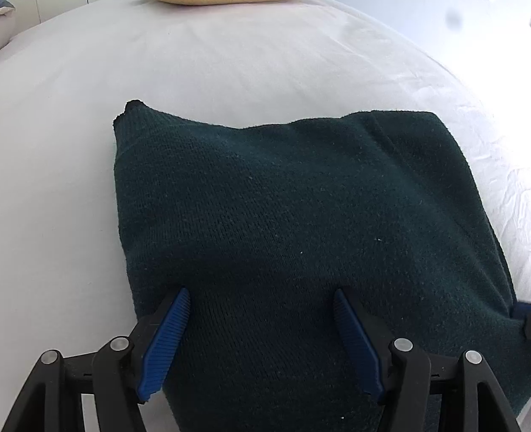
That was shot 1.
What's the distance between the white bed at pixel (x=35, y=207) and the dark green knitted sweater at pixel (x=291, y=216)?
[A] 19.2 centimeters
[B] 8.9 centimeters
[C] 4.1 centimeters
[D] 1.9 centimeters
[A] 19.2 centimeters
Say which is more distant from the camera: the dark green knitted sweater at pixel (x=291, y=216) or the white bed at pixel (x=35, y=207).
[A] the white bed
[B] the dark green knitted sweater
[A] the white bed
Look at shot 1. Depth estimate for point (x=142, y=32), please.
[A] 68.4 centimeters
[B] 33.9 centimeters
[B] 33.9 centimeters
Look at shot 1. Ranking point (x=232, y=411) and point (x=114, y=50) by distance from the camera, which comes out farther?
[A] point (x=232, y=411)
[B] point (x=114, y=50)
[B] point (x=114, y=50)
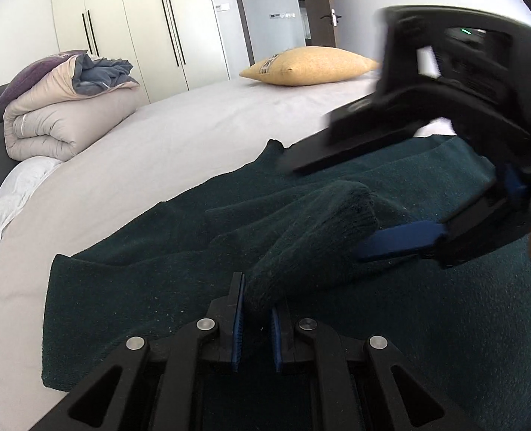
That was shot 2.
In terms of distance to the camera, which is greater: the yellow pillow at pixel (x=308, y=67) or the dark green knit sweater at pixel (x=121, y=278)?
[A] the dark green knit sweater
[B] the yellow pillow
[B] the yellow pillow
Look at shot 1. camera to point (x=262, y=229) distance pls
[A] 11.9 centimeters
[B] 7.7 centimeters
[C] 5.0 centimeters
[A] 11.9 centimeters
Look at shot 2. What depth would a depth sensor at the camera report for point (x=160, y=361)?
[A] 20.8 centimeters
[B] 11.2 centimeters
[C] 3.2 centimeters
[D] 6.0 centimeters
[D] 6.0 centimeters
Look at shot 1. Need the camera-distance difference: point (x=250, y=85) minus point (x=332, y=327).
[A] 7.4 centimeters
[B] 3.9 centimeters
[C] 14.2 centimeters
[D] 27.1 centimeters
[C] 14.2 centimeters
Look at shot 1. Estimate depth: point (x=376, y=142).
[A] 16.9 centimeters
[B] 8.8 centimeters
[A] 16.9 centimeters
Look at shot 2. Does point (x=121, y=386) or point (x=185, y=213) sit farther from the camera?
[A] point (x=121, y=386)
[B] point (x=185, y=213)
[B] point (x=185, y=213)
